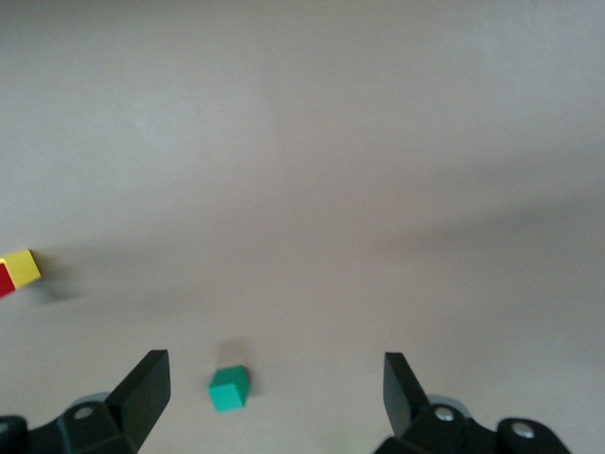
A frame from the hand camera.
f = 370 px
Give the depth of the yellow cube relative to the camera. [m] 0.577
